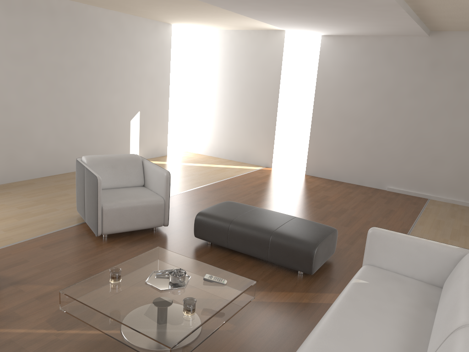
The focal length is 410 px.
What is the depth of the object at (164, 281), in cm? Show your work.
Opposite edges: (145, 282), (190, 277)
Physical size ≈ 30.6 cm
Apparent size = √((190 - 145)² + (282 - 277)²) = 45 px
Distance = focal length · physical size / apparent size = 410 · 30.6 / 45 = 278.8 cm
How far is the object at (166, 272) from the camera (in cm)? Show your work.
Opposite edges: (156, 272), (174, 270)
Physical size ≈ 12.8 cm
Apparent size = √((174 - 156)² + (272 - 270)²) = 18 px
Distance = focal length · physical size / apparent size = 410 · 12.8 / 18 = 291.6 cm
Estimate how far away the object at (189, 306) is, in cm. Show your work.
Opposite edges: (189, 297), (189, 315)
Physical size ≈ 10.8 cm
Apparent size = 315 - 297 = 18 px
Distance = focal length · physical size / apparent size = 410 · 10.8 / 18 = 246.0 cm
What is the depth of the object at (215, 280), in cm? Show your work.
Opposite edges: (204, 276), (226, 282)
Physical size ≈ 15.9 cm
Apparent size = √((226 - 204)² + (282 - 276)²) = 23 px
Distance = focal length · physical size / apparent size = 410 · 15.9 / 23 = 283.4 cm
